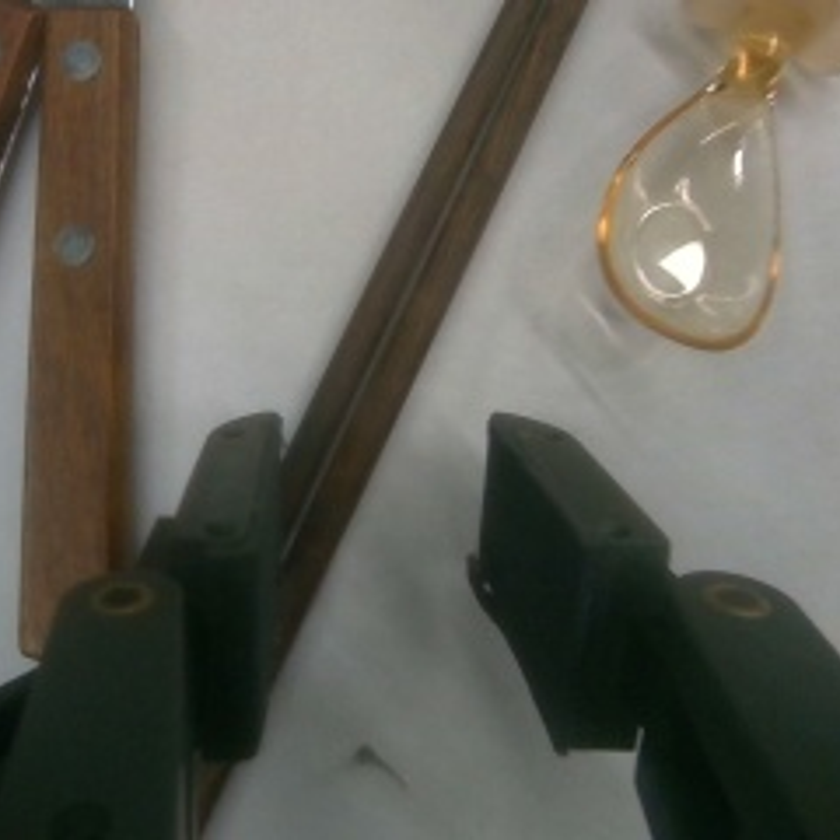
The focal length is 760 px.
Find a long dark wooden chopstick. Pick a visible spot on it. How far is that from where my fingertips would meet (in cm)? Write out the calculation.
Where the fingertips would meet: at (374, 464), depth ≈ 11.2 cm
Long dark wooden chopstick: at (390, 334), depth ≈ 11.9 cm
Forward = object depth − fingertip depth = 11.9 − 11.2 = 0.7 cm
Right of the fingertips ≈ 0.3 cm
Down from the fingertips ≈ -2.0 cm
Straight-line distance = √(forward² + right² + down²) = √(0.7² + 0.3² + (-2.0)²) = 2.1 cm
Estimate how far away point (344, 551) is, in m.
0.12
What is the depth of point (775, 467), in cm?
11.7
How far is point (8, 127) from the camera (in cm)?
11.5
